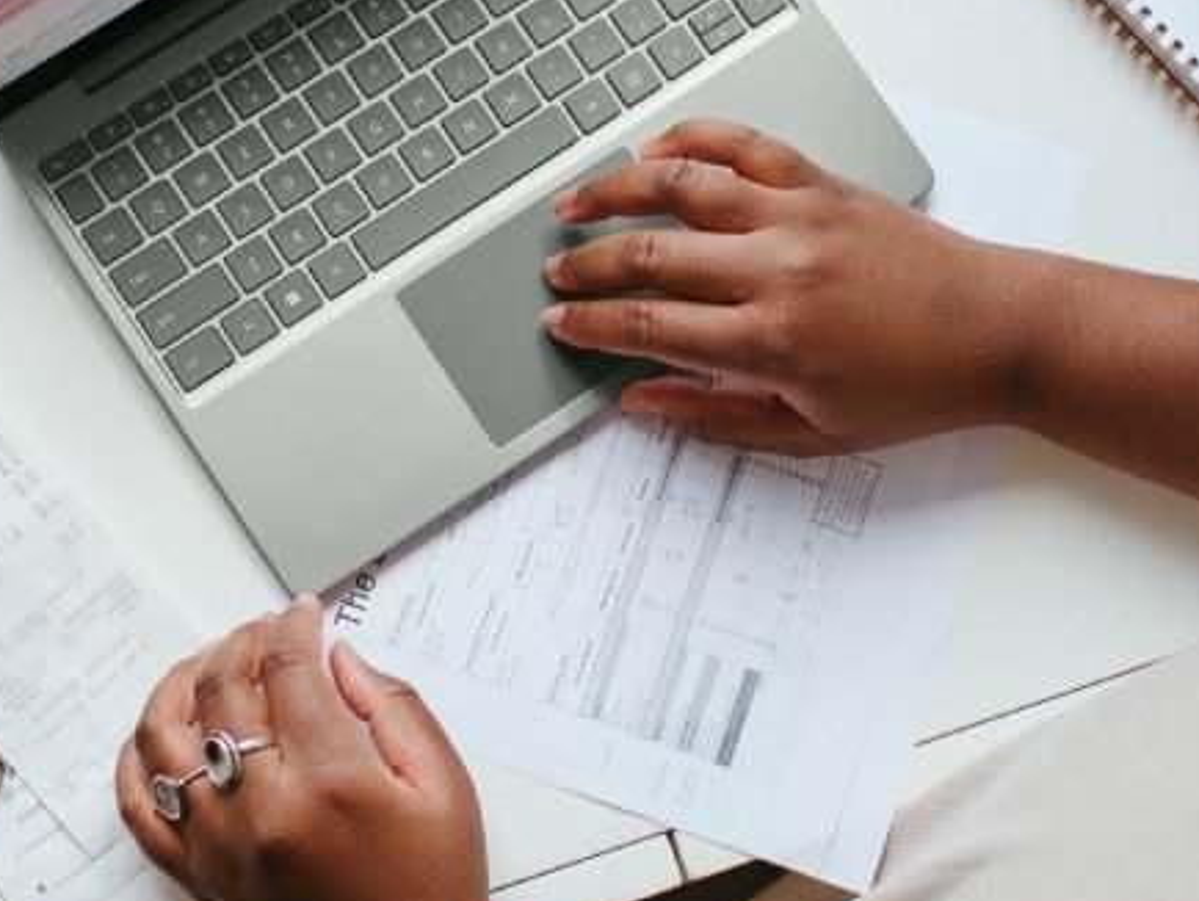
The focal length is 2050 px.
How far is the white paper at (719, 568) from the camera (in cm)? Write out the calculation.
Edges: (920, 111), (679, 834)
True span ≈ 30.3 cm
Apparent span = √((920 - 679)² + (834 - 111)²) = 762 px
Distance = focal length · true span / apparent span = 2050 · 30.3 / 762 = 81.5 cm
